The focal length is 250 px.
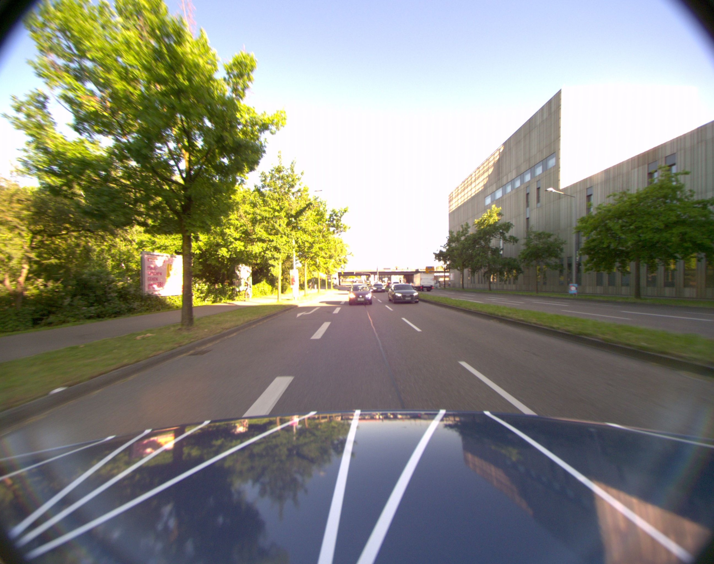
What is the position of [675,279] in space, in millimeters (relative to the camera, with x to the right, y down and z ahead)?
(27071, -445, 21412)

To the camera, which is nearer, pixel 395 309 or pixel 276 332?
pixel 276 332

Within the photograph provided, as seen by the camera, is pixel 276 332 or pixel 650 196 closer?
pixel 276 332

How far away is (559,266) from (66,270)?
3885cm

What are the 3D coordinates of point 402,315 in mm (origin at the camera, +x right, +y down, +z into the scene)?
(2125, 1493, 12160)

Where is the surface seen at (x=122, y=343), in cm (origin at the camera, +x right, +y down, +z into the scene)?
(-677, 167, 719)

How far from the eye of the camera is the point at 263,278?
116 feet

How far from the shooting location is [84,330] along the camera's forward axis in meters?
8.80

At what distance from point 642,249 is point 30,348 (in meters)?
31.4

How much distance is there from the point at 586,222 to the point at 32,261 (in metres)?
32.8

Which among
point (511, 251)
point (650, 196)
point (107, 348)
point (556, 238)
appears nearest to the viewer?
point (107, 348)

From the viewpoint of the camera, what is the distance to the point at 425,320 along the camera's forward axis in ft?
34.2

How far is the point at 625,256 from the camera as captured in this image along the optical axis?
828 inches

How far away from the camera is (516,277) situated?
36.7 meters

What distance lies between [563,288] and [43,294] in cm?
4604

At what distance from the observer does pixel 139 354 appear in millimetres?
6003

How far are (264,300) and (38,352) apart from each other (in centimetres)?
1705

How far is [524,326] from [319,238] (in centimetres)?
2195

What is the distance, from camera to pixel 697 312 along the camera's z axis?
13.4 m

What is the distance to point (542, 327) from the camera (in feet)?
23.1

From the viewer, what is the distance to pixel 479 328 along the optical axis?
333 inches

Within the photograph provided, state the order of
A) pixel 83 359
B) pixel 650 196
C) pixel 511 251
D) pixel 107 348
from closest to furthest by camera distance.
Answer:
pixel 83 359 → pixel 107 348 → pixel 650 196 → pixel 511 251

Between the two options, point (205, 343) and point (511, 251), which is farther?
point (511, 251)
